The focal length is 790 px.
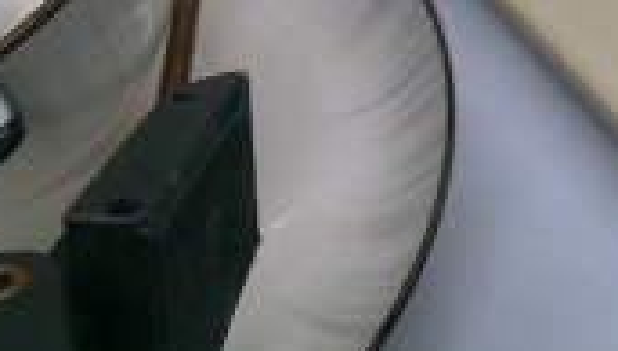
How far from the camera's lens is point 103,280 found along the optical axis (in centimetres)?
7.3

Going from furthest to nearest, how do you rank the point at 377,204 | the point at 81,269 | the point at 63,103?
the point at 377,204 > the point at 63,103 > the point at 81,269

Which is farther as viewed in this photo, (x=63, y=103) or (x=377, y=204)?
(x=377, y=204)

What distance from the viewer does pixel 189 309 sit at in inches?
3.15

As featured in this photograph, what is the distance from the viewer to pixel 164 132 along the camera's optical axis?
8.7 centimetres

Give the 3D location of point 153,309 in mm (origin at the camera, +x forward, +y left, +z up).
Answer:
(73, 13, -12)

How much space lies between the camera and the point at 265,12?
0.660ft

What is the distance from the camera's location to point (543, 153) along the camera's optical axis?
0.181m

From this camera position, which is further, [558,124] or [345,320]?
[558,124]

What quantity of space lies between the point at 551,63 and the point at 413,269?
0.081m

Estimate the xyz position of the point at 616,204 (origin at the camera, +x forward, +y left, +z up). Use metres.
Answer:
(0.173, -0.069, -0.007)

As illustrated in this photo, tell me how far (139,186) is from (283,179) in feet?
0.342

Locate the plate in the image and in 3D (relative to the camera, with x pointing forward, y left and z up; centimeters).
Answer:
[327,37], at (19.2, -0.5, 3.4)

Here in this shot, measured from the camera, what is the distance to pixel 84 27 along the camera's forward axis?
0.130m

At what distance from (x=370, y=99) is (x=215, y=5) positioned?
54 mm

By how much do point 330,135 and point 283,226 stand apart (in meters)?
0.024

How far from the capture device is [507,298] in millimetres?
167

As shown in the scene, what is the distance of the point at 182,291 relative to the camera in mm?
78
